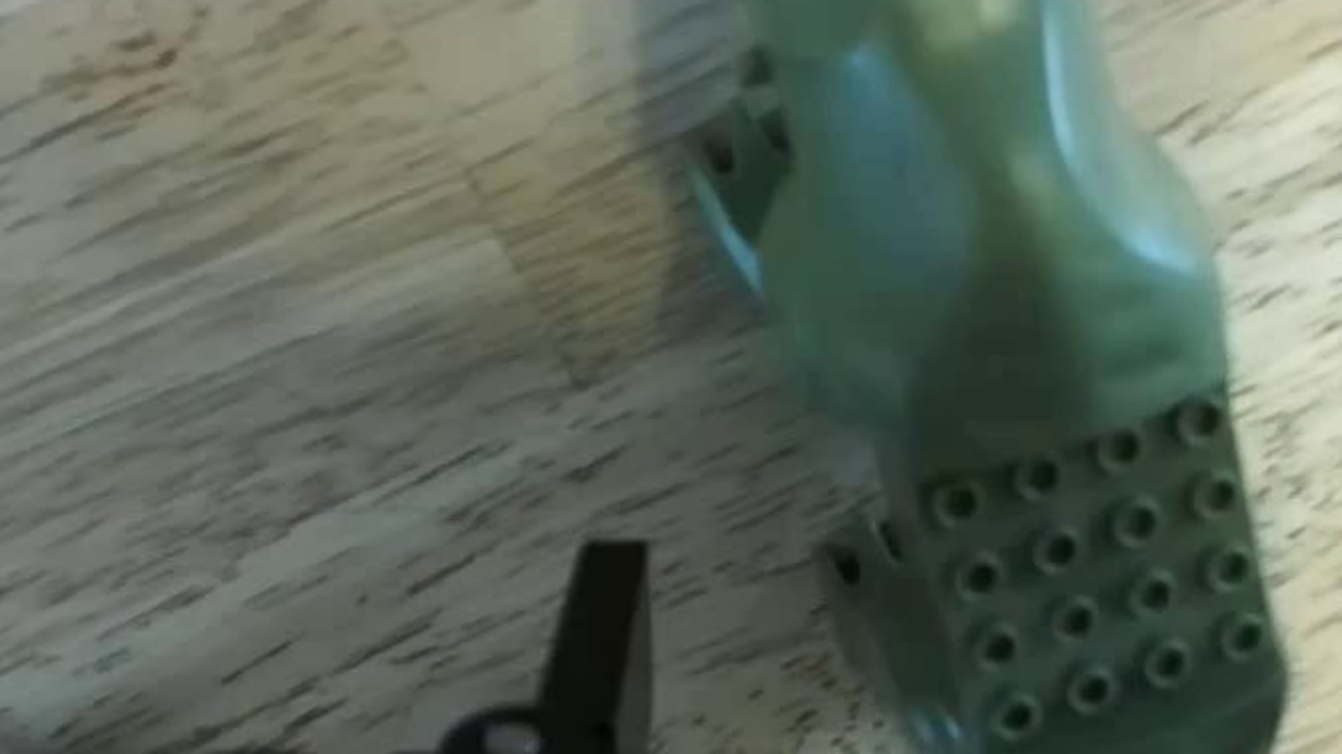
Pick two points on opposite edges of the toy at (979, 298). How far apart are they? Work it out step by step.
True size ≈ 4.0 cm
Endpoints: (791, 360), (1204, 225)
Size in the image = sqrt((1204 - 791)^2 + (360 - 225)^2) = 435 px
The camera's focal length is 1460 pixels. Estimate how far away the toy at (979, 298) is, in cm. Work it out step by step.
Distance = focal length * true size / size in the image = 1460 * 4.0 / 435 = 13.4 cm
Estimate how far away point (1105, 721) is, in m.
0.143
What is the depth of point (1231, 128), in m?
0.180
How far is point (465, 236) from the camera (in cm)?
16.9
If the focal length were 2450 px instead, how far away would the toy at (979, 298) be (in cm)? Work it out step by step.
Distance = focal length * true size / size in the image = 2450 * 4.0 / 435 = 22.5 cm
